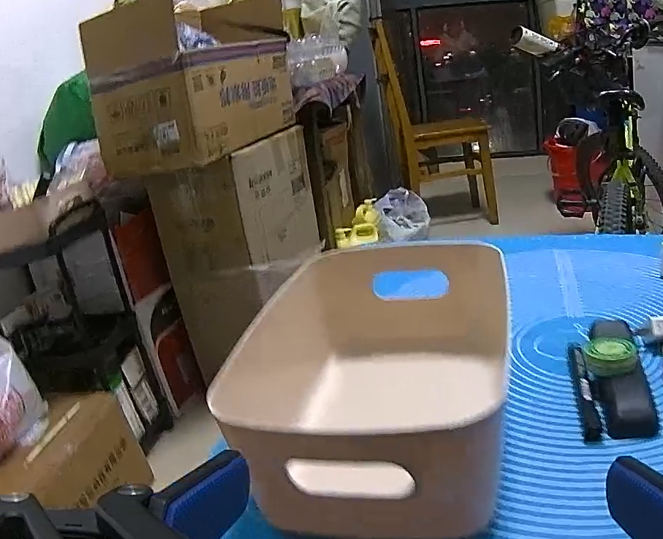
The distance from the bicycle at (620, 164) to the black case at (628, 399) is 95.8 cm.
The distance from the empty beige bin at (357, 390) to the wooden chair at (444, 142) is 184.9 cm.
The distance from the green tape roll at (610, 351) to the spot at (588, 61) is 128.4 cm.
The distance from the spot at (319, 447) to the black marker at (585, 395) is 26.4 cm.
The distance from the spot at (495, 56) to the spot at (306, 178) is 223.3 cm.
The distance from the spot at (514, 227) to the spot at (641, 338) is 181.2 cm.
